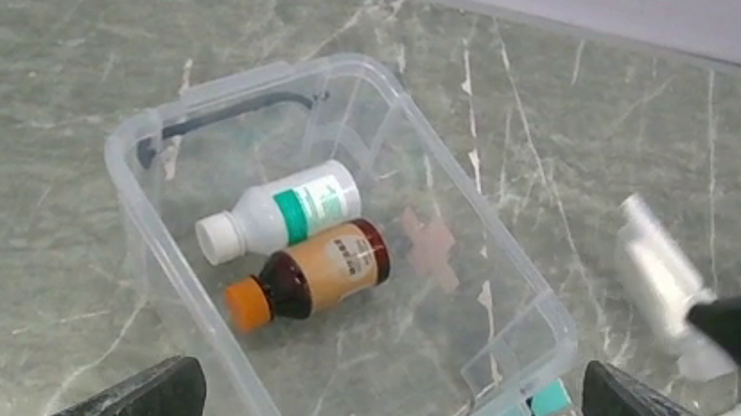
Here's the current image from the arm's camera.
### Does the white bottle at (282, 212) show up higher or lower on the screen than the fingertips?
Higher.

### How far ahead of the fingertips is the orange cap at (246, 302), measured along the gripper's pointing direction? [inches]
6.8 in.

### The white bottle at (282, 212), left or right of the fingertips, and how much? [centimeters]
8.7 cm left.

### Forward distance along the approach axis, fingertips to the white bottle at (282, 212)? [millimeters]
231 mm.

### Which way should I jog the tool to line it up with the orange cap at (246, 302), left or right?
Left.

